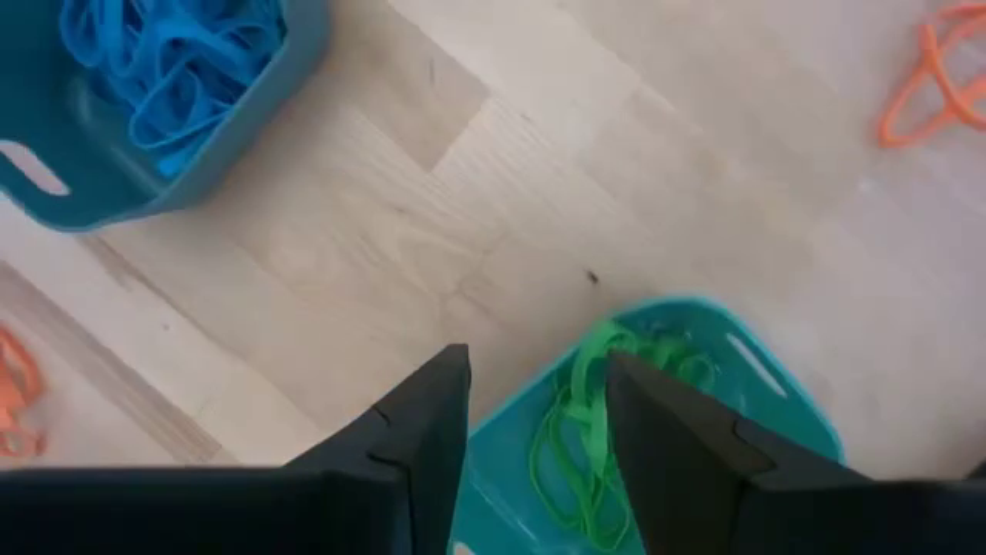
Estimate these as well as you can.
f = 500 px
> How far does the TCP still need to travel forward to reach the level of the teal basket at <504, 524>?
(A) 51 mm (B) 176 mm (C) 94 mm (D) 327 mm
(C)
> Which way should you move, and how far in each direction, so you point directly at the teal basket at <504, 524>?
(A) left: 5 mm, up: 146 mm (B) left: 5 mm, down: 146 mm
(B)
